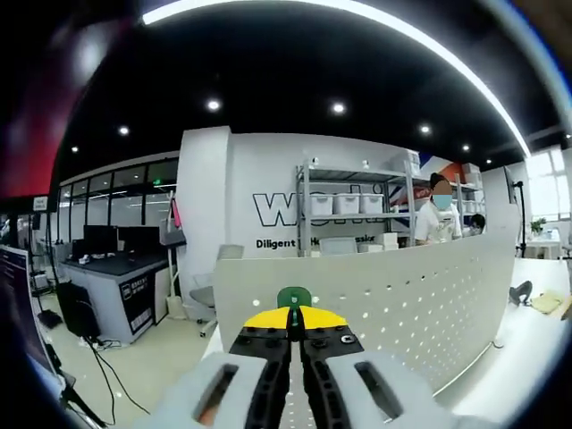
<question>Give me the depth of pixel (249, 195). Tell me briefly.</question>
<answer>About 2.56 m.</answer>
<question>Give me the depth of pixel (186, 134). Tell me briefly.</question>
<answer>About 2.22 m.</answer>
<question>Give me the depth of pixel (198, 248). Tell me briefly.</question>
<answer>About 2.15 m.</answer>
